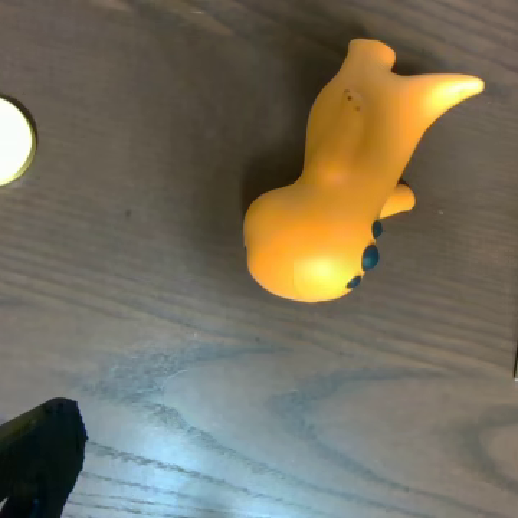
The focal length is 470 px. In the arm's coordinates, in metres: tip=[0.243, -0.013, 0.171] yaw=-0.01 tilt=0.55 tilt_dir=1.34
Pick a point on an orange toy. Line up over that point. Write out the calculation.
Orange toy: at (311, 229)
Spot straight below the gripper: (252, 342)
Error right in the image ≈ 0.023 m
Error up in the image ≈ 0.058 m
Image right, in the arm's axes = (cos(yaw), sin(yaw)) = (cos(-0.01), sin(-0.01)) = (1.000, -0.010)
Image up, in the arm's axes = (-sin(yaw), cos(yaw)) = (0.010, 1.000)
Move = error right * image right + error up * image up = 0.023 * (1.000, -0.010) + 0.058 * (0.010, 1.000) = (0.024, 0.058) m
Target = tip + move = (0.243, -0.013) + (0.024, 0.058) = (0.267, 0.045) m
Distance to move = sqrt(0.024^2 + 0.058^2) = 0.063 m
Lined up before moving (within 0.02 m)? 0.063 >= 0.02, so no
